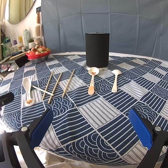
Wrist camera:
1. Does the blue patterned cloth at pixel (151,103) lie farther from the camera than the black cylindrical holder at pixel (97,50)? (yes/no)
no
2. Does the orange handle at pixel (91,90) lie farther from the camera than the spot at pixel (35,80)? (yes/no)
no
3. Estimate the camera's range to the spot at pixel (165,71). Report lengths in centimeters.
37.2 centimeters, roughly.
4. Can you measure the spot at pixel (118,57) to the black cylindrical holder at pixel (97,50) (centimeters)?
They're about 26.9 centimeters apart.
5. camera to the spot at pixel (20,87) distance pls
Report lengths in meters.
0.312 meters.
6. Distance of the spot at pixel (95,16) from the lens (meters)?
Its depth is about 0.529 meters.
